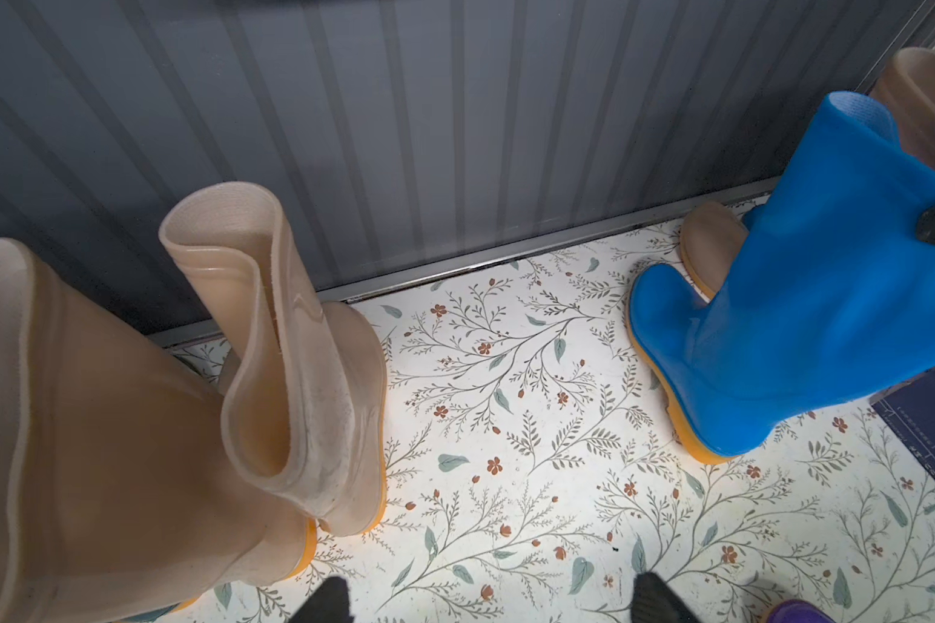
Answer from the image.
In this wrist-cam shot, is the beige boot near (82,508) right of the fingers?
No
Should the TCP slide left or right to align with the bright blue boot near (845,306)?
My answer: right.
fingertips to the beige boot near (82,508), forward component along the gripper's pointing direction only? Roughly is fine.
I'd say 62 millimetres.
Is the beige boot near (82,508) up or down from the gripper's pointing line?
It's down.
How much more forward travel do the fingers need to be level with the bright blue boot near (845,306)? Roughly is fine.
Approx. 185 millimetres.
